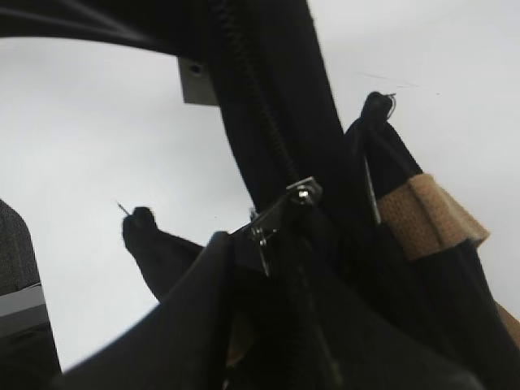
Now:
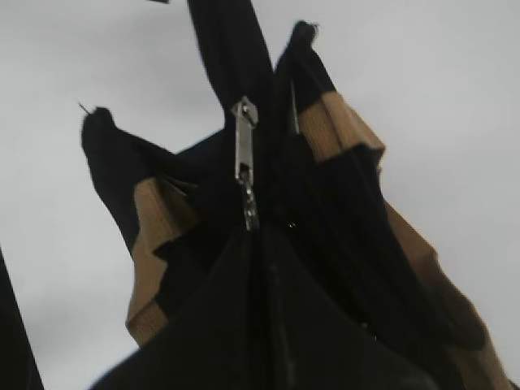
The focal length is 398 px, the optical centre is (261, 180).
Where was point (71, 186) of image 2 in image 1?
[122, 270]
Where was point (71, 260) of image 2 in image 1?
hidden
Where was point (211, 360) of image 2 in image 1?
on the gripper
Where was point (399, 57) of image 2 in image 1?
[477, 107]
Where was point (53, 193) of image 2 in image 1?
[104, 279]
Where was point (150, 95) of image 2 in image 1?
[203, 167]
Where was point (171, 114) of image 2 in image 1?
[224, 186]
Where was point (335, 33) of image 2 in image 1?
[400, 87]
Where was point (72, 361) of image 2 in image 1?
out of view
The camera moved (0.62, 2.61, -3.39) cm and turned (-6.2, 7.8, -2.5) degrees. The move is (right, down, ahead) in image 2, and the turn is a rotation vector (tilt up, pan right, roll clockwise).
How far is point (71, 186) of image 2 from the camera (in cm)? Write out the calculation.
Same point in image 1: (122, 270)
Lens distortion: small
With the camera's turn undone = (122, 270) rotated by (6.2, -7.8, 2.5) degrees = (58, 222)
Disparity in y = 222 - 186 = 36 px
Pixels from centre = 222 - 180 = 42 px
Depth = (focal length * move down - pixels from centre * move ahead) / disparity = (398 * 2.61 - 42 * (-3.39)) / 36 = (1038.78 - (-142.38)) / 36 = 1181.16 / 36 = 32.8 cm
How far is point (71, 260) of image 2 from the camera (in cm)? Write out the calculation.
Same point in image 1: hidden, so can't triangulate
Depth ≈ 32.0 cm
